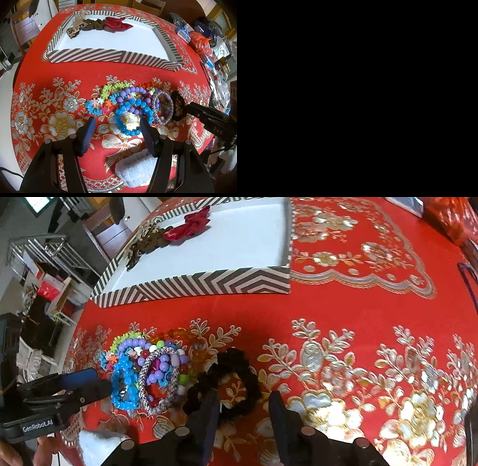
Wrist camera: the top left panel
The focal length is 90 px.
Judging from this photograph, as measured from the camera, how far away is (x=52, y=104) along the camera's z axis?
0.415ft

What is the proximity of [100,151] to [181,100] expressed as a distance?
0.206 m

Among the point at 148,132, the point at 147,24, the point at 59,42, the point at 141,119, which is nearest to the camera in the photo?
the point at 148,132

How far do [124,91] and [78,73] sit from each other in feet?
0.301

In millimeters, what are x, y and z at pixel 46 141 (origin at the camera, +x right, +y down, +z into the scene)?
(-68, 43, 61)

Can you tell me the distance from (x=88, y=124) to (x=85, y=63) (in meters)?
0.123

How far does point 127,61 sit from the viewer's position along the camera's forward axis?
0.180 m

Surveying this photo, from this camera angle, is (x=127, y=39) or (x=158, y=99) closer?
(x=158, y=99)

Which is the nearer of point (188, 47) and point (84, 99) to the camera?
point (84, 99)

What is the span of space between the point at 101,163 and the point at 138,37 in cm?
32.3

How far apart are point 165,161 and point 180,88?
22.5cm

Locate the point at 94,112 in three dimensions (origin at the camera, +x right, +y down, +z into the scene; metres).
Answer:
(-0.035, 0.024, 0.134)

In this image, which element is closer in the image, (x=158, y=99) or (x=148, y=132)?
(x=148, y=132)

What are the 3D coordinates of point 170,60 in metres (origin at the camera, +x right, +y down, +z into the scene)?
(0.163, -0.114, 0.231)

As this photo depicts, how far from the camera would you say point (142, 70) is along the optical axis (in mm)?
191

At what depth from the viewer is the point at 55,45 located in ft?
0.471

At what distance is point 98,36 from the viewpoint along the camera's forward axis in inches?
7.81

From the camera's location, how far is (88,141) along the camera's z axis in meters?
0.085

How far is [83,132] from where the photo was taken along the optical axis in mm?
84

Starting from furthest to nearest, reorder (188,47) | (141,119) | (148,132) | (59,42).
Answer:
1. (188,47)
2. (59,42)
3. (141,119)
4. (148,132)

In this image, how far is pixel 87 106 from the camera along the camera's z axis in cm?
13.2

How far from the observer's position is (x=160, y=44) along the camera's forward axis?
253 mm

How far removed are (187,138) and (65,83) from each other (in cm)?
30.6
